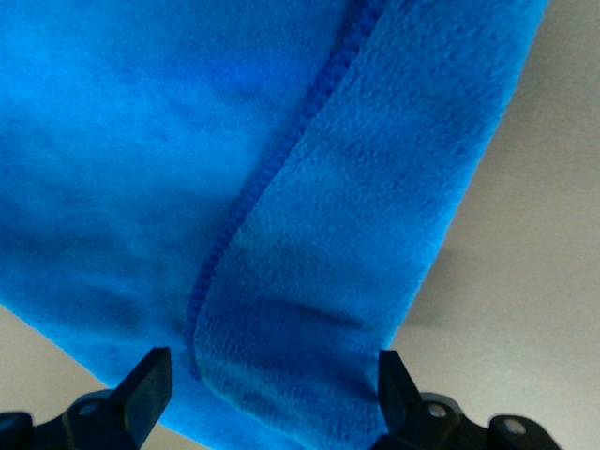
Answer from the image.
Compute the distance from the fingertips to the towel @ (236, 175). Report lengths in mm. Return JSON. -> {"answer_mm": 88}
